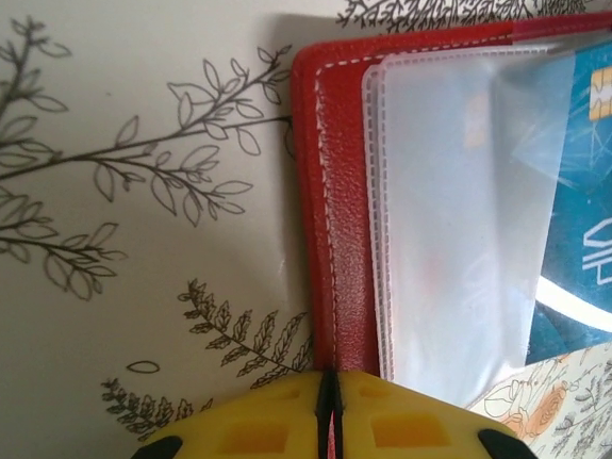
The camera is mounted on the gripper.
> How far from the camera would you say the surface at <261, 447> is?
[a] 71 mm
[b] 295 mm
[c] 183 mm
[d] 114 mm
a
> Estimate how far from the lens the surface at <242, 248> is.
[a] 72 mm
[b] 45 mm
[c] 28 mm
a
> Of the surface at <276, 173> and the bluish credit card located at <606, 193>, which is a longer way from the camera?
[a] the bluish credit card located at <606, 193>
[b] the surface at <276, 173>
a
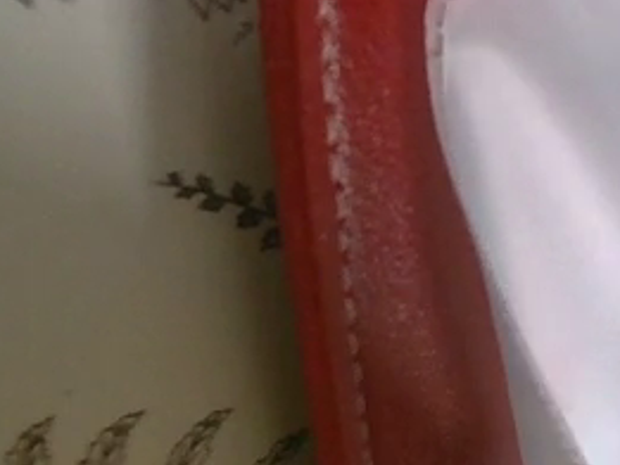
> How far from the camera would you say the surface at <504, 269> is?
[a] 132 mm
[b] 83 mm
b
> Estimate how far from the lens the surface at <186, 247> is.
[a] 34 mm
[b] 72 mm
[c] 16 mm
b
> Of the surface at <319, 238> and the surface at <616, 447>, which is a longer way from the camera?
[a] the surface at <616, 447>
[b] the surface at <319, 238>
a
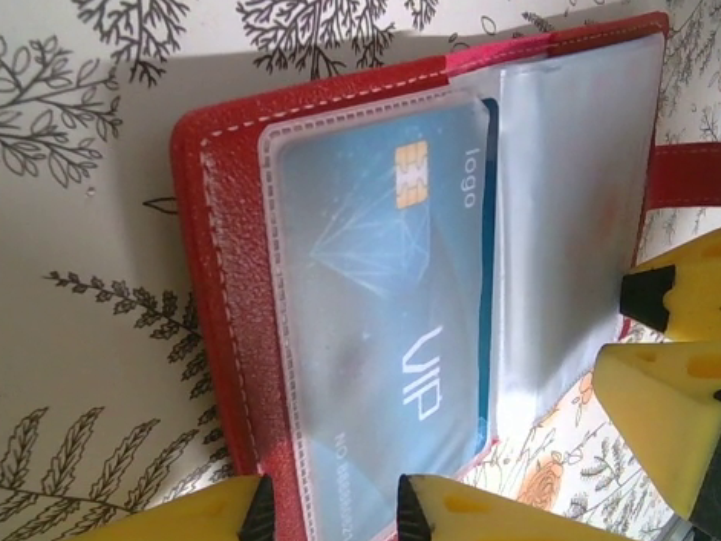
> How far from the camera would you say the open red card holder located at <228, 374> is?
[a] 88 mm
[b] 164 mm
a
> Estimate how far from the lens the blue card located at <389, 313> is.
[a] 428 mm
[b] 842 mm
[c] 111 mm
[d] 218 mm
c
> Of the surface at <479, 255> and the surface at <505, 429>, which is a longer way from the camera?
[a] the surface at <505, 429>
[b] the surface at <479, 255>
a
